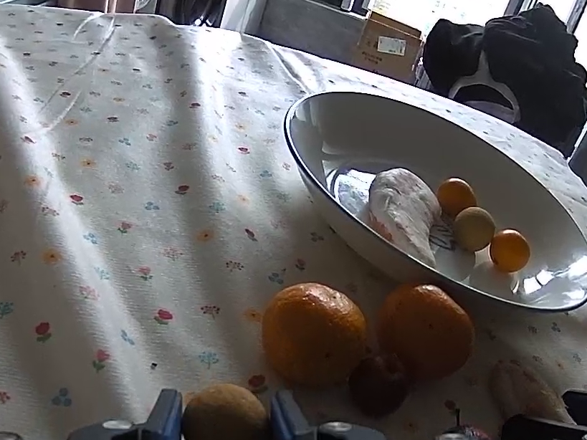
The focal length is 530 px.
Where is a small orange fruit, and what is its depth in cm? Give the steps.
Pixel: (313, 333)
Edge pixels: (261, 334), (366, 334)
Size in pixels = 366 − 261 = 105 px
True size ≈ 3.9 cm
Depth = focal length × true size / size in pixels = 530 × 3.9 / 105 = 19.7 cm
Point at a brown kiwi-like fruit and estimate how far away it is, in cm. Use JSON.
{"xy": [226, 426], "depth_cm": 12.8}
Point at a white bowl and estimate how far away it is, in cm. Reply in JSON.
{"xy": [341, 139], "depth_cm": 33.3}
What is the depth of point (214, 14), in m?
1.970
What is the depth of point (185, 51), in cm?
40.9
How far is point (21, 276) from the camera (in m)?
0.204
